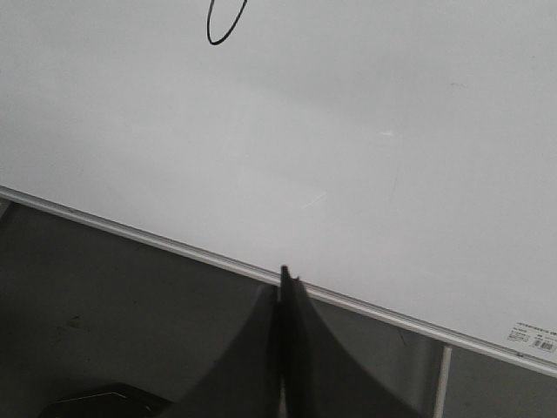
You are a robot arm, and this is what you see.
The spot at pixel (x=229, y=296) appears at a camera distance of 1187 mm.
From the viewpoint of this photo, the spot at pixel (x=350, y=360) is 77 mm away.
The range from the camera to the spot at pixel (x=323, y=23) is 344 mm.
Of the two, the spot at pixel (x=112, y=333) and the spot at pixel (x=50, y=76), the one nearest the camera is the spot at pixel (x=50, y=76).
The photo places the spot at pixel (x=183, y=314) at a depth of 1170 mm.
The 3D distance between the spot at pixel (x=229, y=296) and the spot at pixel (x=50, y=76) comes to 852 mm.
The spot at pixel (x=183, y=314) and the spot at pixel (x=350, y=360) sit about 1160 mm from each other.
